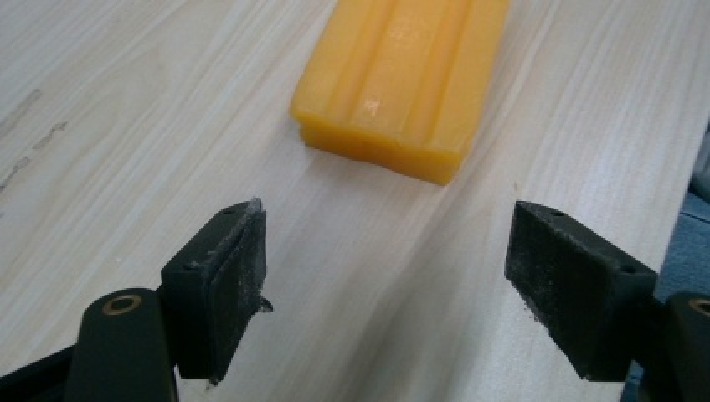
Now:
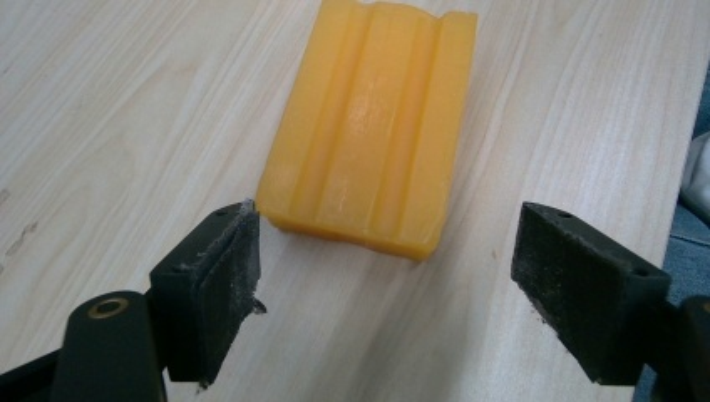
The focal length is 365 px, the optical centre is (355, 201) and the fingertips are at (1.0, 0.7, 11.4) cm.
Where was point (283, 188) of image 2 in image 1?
[321, 90]
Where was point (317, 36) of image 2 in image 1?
out of view
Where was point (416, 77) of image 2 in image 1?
[456, 5]
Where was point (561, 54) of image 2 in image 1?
[595, 11]
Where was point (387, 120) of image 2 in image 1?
[426, 39]
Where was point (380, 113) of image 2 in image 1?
[420, 32]
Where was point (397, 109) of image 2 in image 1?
[437, 31]
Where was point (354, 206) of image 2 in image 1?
[388, 113]
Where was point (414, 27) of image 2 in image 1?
out of view
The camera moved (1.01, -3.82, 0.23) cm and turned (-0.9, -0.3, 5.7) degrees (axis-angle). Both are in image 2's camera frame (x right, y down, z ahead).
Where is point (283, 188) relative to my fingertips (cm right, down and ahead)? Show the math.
Match in image 1: (321, 90)
Lens distortion: small
With the camera's turn undone = (321, 90) rotated by (0.9, 0.3, -5.7) degrees = (312, 88)
Disparity in y = 88 - 188 = -100 px
Pixels from centre = 88 - 201 = -113 px
Depth = (focal length * move down - pixels from centre * move ahead) / disparity = (365 * (-3.82) - (-113) * 0.23) / (-100) = (-1394.3 - (-25.99)) / (-100) = -1368.31 / (-100) = 13.7 cm
Right of the camera = (x - centre x) * depth / focal length = (283 - 355) * 13.7 / 365 = -2.7 cm
Down from the camera = (y - centre y) * depth / focal length = (188 - 201) * 13.7 / 365 = -0.5 cm
From the fingertips = (right, down, depth) - fingertips = (-2.7, -0.5, 13.7) - (1.0, 0.7, 11.4) = (-3.7, -1.2, 2.3) cm
If I closed now, would that point be between the fingertips? no
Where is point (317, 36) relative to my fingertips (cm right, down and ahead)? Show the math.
Match in image 1: out of view, so can't triangulate
Depth by eye ≈ 15.9 cm
Right of the camera = (x - centre x) * depth / focal length = (317 - 355) * 15.9 / 365 = -1.7 cm
Down from the camera = (y - centre y) * depth / focal length = (36 - 201) * 15.9 / 365 = -7.2 cm
From the fingertips = (right, down, depth) - fingertips = (-1.7, -7.2, 15.9) - (1.0, 0.7, 11.4) = (-2.7, -7.9, 4.5) cm
If I closed now, would that point be between the fingertips? no
